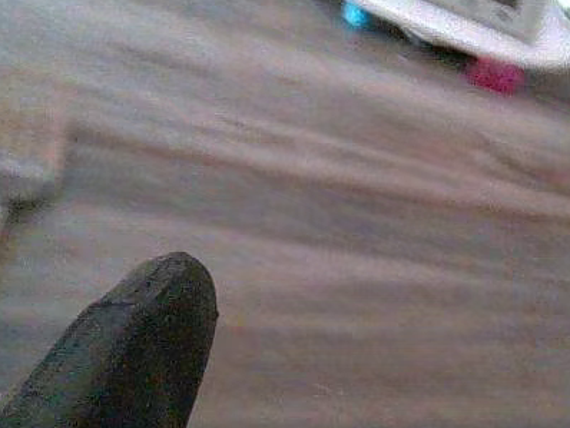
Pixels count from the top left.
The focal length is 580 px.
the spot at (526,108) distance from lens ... 35.7 cm
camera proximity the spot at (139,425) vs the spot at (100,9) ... the spot at (139,425)
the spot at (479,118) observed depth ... 32.3 cm
